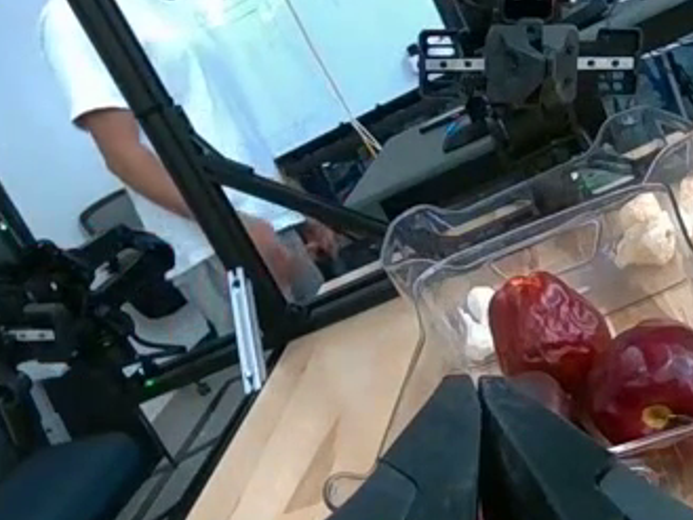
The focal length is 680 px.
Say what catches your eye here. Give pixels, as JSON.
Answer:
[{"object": "person", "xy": [116, 104]}]

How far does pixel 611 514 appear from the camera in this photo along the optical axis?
0.060 meters

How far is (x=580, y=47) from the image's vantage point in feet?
1.805

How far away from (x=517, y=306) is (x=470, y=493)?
1.136 feet

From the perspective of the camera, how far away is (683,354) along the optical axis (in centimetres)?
30.5

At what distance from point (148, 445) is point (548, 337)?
166.1 centimetres

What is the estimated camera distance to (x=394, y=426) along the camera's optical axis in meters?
0.503

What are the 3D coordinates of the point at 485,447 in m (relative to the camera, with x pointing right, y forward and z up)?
(0.017, 0.083, -0.023)

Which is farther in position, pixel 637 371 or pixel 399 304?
pixel 399 304

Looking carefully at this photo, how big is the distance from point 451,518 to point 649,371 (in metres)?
0.278

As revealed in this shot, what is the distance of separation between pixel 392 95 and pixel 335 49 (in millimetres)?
338

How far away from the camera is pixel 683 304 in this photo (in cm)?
46.2

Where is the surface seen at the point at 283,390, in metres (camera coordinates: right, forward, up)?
(-0.062, 0.697, -0.133)

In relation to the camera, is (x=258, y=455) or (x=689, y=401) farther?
(x=258, y=455)

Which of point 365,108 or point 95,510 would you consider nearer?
point 95,510

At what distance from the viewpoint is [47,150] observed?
11.012 feet

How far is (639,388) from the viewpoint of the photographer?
303mm

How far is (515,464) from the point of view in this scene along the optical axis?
0.075m
